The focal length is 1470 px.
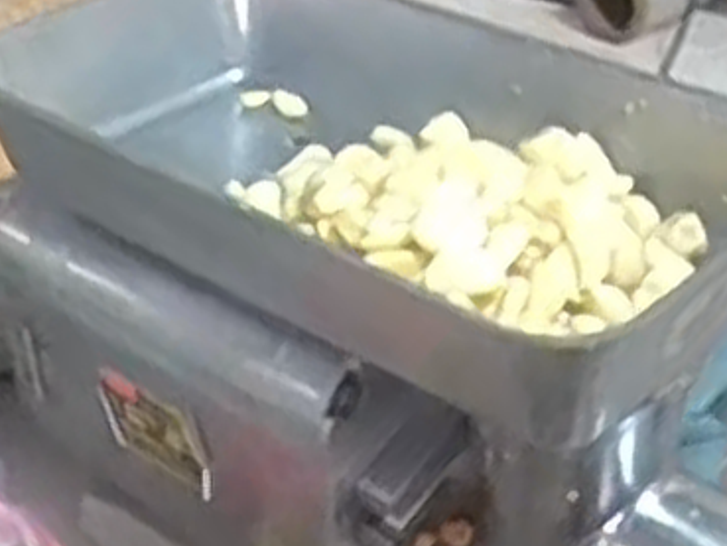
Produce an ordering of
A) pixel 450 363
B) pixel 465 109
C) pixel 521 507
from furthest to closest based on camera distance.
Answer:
1. pixel 465 109
2. pixel 521 507
3. pixel 450 363

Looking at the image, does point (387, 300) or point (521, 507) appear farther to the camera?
point (521, 507)

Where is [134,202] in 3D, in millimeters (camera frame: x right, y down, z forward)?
(-101, -31, 664)

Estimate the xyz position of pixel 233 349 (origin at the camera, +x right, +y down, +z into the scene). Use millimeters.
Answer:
(-60, 36, 681)

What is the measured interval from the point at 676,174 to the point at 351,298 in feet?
0.593

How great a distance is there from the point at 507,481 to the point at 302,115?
26.4cm

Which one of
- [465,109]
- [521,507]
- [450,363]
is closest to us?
[450,363]

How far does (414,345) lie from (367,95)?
240 millimetres

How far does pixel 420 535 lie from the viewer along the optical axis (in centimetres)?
65.0

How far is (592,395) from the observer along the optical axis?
21.00 inches

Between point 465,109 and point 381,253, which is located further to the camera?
point 465,109

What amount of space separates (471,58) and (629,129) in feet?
0.300

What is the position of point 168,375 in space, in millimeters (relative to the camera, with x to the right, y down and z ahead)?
(-93, 49, 707)

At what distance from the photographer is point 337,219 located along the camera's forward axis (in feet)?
1.984

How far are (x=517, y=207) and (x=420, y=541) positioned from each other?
15.5 cm

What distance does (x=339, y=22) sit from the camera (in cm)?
77.1

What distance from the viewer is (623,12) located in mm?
1484

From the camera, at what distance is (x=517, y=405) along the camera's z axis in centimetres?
54.1

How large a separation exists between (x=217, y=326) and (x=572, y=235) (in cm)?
17.8

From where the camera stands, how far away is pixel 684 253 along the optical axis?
630mm

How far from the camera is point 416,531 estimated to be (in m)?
0.649

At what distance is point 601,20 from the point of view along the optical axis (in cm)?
151.7
